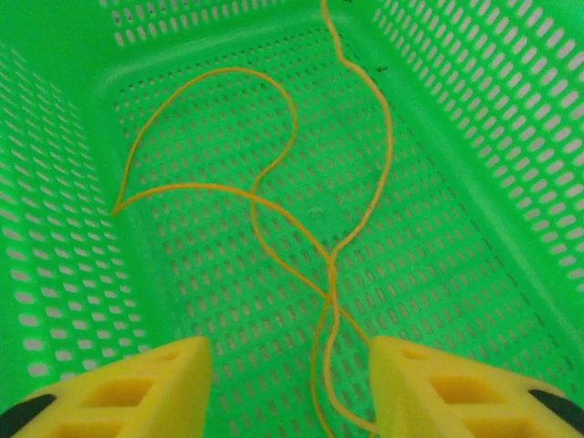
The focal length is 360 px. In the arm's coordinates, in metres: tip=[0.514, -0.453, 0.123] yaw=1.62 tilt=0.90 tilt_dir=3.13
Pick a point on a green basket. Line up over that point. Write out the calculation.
Green basket: pixel (463, 265)
Spot straight below the gripper: (274, 371)
Offset right in the image: about 0.102 m
Offset up in the image: about 0.053 m
Image right, in the arm's axes = (cos(yaw), sin(yaw)) = (cos(1.62), sin(1.62)) = (-0.049, 0.999)
Image up, in the arm's axes = (-sin(yaw), cos(yaw)) = (-0.999, -0.049)
Move = offset right * image right + offset up * image up = 0.102 * (-0.049, 0.999) + 0.053 * (-0.999, -0.049) = (-0.058, 0.099) m
New position = tip + move = (0.514, -0.453) + (-0.058, 0.099) = (0.456, -0.354) m
Distance to move = sqrt((-0.058)^2 + 0.099^2) = 0.115 m
Lined up before the move (within 0.02 m)? 0.115 >= 0.02, so no
